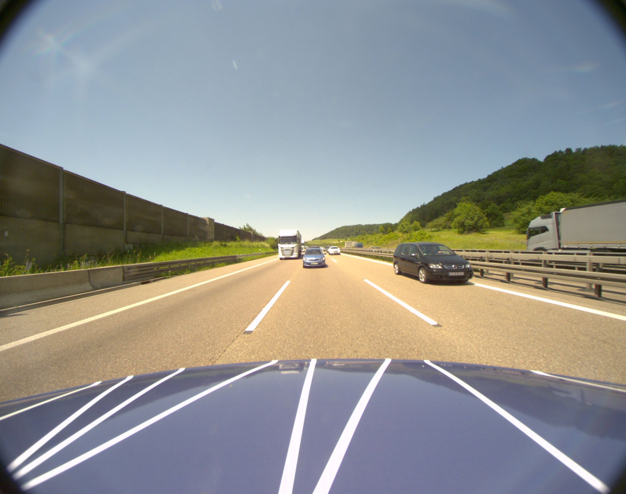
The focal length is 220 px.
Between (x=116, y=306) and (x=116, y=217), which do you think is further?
(x=116, y=217)

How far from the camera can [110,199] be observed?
573 inches

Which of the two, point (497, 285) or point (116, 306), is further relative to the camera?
point (497, 285)

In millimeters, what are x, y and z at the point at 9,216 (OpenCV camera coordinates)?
(-12436, -1346, 8967)

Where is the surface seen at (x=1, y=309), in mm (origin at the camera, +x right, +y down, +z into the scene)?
(-8268, 1578, 5803)

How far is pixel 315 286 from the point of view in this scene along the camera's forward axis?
906 centimetres

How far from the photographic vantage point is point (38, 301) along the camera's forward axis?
660cm

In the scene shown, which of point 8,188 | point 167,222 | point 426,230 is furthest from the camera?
point 426,230

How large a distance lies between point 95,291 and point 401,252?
1292 centimetres

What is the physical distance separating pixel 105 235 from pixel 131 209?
11.1 ft

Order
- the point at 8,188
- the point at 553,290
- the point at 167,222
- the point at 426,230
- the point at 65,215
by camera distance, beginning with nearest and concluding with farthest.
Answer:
the point at 553,290
the point at 8,188
the point at 65,215
the point at 167,222
the point at 426,230

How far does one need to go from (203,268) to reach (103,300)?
28.9 ft

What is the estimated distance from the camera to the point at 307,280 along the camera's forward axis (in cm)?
1085

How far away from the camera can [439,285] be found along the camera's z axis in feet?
28.2

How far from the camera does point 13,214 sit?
913 cm

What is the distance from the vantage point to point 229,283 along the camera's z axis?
10517mm

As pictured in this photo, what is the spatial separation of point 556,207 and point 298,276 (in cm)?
7260

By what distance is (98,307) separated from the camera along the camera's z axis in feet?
21.9

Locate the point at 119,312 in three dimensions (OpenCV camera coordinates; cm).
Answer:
(-542, 176, 612)

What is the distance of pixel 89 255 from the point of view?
12874 mm

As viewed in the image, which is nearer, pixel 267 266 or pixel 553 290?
pixel 553 290

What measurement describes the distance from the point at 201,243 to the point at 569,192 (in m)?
86.5

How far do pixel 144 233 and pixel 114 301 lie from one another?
44.2 ft
